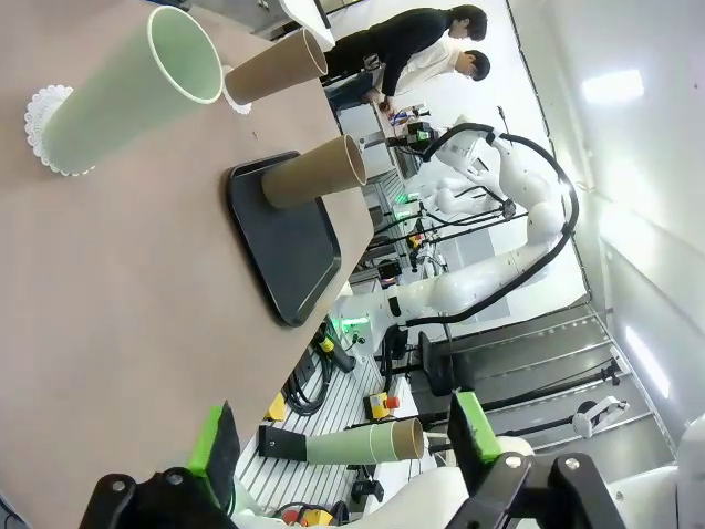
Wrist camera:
The direct distance between the surface at [474, 502] and the surface at [189, 131] works out to 53.5 cm.
The camera is separated from the surface at [189, 131] by 49.1 cm.
A string stretched from the surface at [153, 210] to the surface at [59, 259] would measure 13.9 cm.
The surface at [176, 23] and the surface at [645, 208] are 331.3 cm apart.
